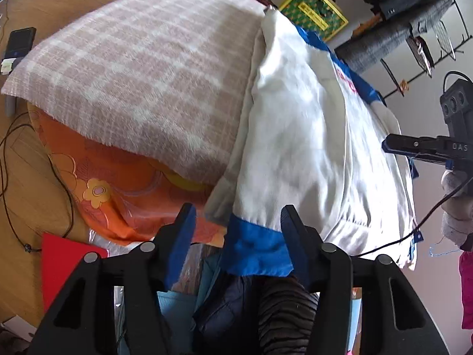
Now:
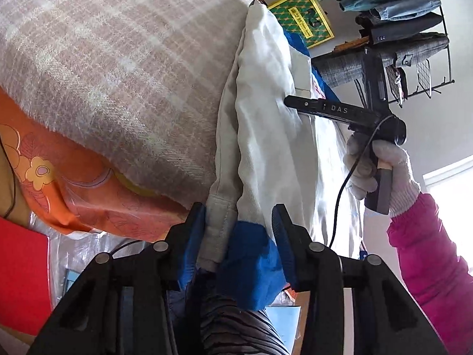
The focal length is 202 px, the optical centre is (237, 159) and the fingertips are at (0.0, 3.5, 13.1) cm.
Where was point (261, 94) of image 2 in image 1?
[279, 90]
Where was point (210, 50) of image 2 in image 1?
[227, 62]
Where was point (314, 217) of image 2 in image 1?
[352, 195]
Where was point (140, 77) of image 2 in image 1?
[172, 94]
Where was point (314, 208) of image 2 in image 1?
[351, 187]
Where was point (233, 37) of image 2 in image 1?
[246, 46]
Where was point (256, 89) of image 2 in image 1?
[275, 88]
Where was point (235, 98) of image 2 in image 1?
[255, 99]
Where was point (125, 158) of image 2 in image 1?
[172, 156]
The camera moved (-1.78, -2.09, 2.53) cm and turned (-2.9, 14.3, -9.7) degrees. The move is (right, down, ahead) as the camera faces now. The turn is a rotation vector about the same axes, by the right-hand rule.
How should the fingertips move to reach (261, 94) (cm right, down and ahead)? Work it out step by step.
Match in image 1: (279, 90)
Lens distortion: too large to triangulate
Depth ≈ 21.5 cm
Right of the camera ≈ 2.6 cm
Down from the camera ≈ -7.1 cm
From the fingertips = (right, down, depth) − fingertips = (2.6, -7.1, 21.5) − (0.0, 3.5, 13.1) = (2.6, -10.6, 8.4) cm
Would the fingertips close on that exact spot? no
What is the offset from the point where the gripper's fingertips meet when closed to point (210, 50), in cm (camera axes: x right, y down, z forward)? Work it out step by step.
Match in image 1: (227, 62)
Lens distortion: too large to triangulate
Depth ≈ 19.3 cm
Right of the camera ≈ -2.8 cm
Down from the camera ≈ -11.6 cm
From the fingertips = (right, down, depth) − fingertips = (-2.8, -11.6, 19.3) − (0.0, 3.5, 13.1) = (-2.8, -15.1, 6.2) cm
Would the fingertips close on that exact spot? no
